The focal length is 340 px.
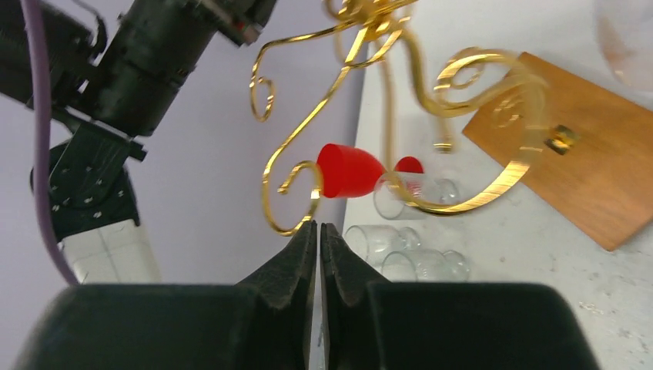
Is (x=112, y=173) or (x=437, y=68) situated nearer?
(x=112, y=173)

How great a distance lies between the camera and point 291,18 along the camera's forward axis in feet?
2.051

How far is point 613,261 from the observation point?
33.8 cm

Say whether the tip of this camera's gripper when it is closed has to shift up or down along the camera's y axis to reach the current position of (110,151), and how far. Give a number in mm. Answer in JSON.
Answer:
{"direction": "up", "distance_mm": 42}

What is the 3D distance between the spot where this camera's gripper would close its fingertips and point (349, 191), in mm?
345

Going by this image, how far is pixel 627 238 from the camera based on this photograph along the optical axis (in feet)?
1.028

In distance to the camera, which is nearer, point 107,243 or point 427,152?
point 107,243

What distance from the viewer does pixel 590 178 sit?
0.341 m

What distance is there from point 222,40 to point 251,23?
0.360 metres

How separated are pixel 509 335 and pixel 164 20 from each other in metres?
0.270

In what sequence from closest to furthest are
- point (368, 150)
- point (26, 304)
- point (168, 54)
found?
point (168, 54) < point (26, 304) < point (368, 150)

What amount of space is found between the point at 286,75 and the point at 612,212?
530mm

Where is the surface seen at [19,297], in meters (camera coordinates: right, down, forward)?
(-0.446, 0.166, 0.484)

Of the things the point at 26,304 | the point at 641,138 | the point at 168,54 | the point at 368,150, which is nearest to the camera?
the point at 168,54

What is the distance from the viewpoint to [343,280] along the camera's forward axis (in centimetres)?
8.0

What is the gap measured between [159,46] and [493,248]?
44.6cm

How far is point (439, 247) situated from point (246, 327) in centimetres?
53.6

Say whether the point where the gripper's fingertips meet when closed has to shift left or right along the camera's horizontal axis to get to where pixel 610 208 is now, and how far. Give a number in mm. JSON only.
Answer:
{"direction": "right", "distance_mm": 285}

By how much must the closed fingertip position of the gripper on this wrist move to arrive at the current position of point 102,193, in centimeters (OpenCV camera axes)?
(-15.9, -1.1, 9.3)

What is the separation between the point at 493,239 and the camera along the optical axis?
449 millimetres

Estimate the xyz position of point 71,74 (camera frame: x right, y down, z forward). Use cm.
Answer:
(-17.5, -7.7, 23.0)

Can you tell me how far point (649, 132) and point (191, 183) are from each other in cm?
60.5

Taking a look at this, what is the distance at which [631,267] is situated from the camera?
32.5cm

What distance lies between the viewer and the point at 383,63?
2.081 feet

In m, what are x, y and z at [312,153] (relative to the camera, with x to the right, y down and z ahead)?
(-0.025, -0.065, 0.700)

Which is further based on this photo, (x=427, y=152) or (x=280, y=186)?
(x=280, y=186)

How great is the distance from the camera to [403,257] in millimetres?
433
